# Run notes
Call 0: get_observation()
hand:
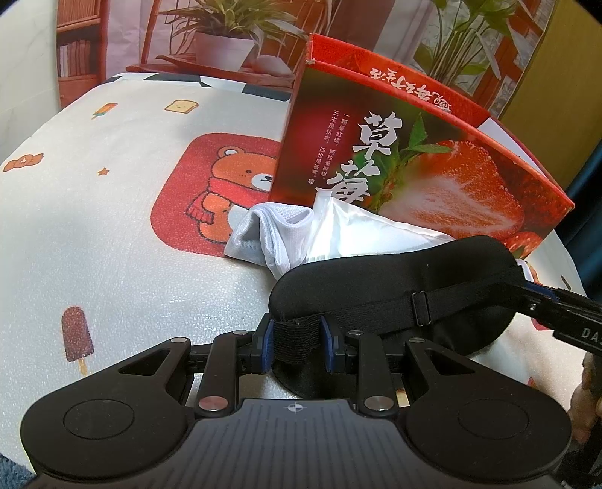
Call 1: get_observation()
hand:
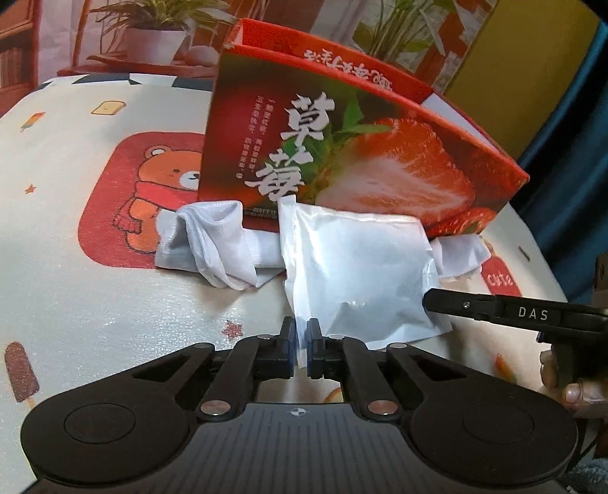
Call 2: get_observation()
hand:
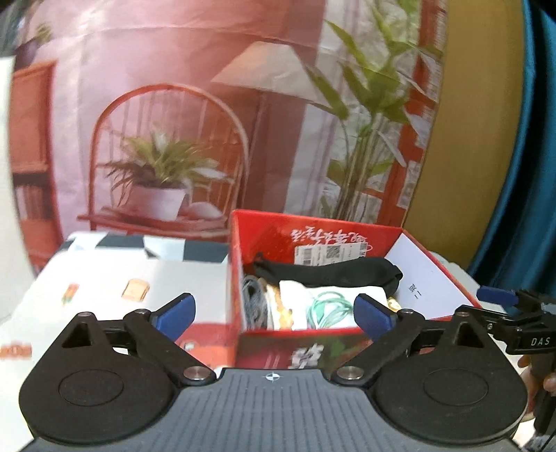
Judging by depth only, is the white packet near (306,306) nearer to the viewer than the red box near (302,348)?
No

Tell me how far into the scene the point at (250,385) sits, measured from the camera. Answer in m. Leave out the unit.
0.055

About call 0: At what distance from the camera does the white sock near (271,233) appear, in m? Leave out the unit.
0.185

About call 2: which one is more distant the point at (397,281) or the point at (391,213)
point at (391,213)

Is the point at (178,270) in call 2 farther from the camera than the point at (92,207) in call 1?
Yes

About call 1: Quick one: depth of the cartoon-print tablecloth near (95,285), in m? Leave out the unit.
0.140

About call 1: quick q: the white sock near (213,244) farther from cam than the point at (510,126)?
No

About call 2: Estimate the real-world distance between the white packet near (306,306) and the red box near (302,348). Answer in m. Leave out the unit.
0.105

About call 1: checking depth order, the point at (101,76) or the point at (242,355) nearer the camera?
point at (242,355)

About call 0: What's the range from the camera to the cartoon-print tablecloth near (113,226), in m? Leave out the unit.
0.178

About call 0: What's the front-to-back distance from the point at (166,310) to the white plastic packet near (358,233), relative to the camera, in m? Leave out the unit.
0.043

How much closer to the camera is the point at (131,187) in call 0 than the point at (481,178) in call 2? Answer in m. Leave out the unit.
0.355

